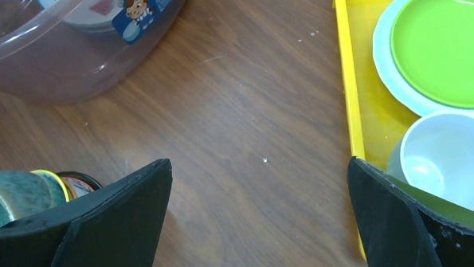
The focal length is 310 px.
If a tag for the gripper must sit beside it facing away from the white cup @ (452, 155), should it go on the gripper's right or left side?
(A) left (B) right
A
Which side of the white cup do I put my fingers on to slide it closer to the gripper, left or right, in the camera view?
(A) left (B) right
B
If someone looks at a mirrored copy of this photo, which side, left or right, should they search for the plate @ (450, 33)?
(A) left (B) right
A
